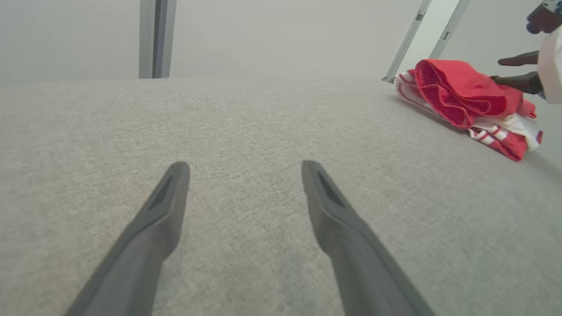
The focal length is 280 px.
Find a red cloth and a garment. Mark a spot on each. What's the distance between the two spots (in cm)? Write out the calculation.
Red cloth: pixel (461, 92), depth ≈ 34.4 cm
Garment: pixel (485, 108), depth ≈ 32.7 cm
Offset across the image ≈ 2.7 cm
Depth offset = 34.4 - 32.7 = 1.7 cm
Total distance = √(offset across the image² + depth offset²) = √(2.7² + 1.7²) = 3.2 cm
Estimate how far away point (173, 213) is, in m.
0.084
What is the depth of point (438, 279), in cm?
13.4
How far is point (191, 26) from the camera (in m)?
0.576
